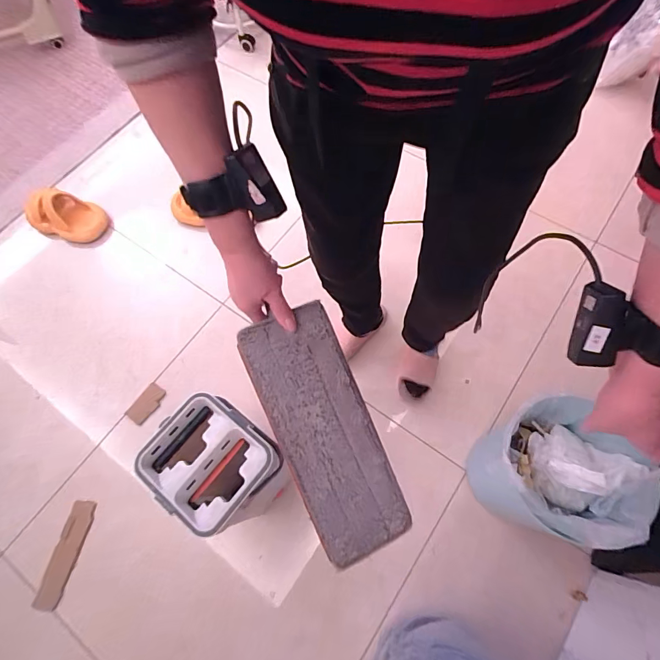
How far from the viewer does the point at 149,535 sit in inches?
39.47

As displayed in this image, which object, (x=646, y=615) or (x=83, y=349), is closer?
(x=646, y=615)

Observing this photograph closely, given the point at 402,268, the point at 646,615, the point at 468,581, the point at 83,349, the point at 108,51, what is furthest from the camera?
the point at 83,349

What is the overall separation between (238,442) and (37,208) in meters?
1.258

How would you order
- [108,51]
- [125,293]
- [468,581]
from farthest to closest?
[125,293] → [468,581] → [108,51]

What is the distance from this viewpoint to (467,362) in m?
1.125

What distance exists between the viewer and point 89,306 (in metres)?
1.316

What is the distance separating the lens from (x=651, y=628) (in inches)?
27.65

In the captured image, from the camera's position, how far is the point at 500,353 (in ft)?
3.702

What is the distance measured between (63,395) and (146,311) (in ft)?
1.242

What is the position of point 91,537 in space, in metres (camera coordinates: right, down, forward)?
(-0.594, 0.516, 0.984)

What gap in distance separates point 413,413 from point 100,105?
1.864 m

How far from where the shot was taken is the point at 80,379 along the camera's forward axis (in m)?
1.172

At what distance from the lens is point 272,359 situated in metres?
0.480

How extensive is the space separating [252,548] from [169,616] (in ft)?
0.733

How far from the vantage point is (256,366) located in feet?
1.562

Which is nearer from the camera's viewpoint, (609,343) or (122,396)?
(609,343)

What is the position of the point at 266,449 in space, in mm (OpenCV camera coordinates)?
(-106, 199, 659)

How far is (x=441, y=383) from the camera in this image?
3.712ft

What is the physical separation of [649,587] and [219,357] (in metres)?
1.183

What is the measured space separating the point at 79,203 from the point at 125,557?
113.7cm

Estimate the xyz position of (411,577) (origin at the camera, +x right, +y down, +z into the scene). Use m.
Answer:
(0.189, 0.573, 0.917)

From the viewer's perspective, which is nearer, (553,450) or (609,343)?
(609,343)
